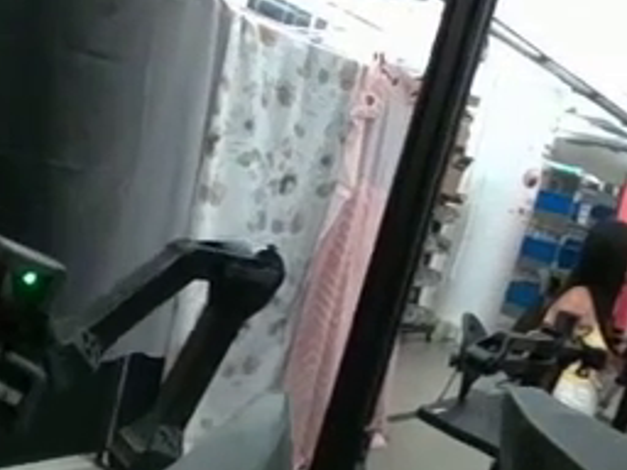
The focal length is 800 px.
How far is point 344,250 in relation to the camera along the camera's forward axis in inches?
137.31

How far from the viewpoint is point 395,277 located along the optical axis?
71.5 cm

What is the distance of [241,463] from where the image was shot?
80mm

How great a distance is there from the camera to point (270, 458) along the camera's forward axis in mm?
83

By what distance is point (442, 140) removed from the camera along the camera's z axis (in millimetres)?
705

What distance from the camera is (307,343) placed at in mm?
3490

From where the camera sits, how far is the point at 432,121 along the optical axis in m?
0.705

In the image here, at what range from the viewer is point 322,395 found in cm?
347.0
